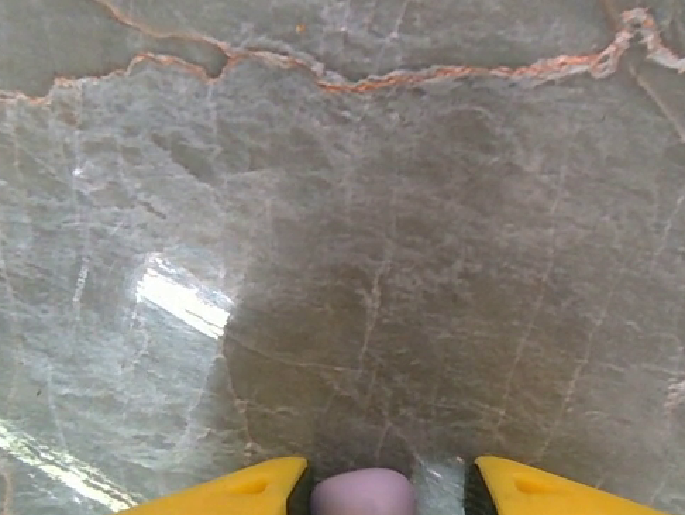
- camera to the spot at (168, 182) distance pls
Use millimeters.
= 83
- Estimate the distance between the camera and the earbud at (364, 507). Use millimeters.
= 85
- I want to know how far the spot at (114, 48) is from the camera. Use millimeters.
= 79
- The spot at (4, 333): more than 40 millimeters from the lens or not?
= yes
- Depth to the spot at (651, 35), please. Use millimeters.
= 69
- how far away is the spot at (220, 273) from the camera in this shot
Use millimeters.
= 85
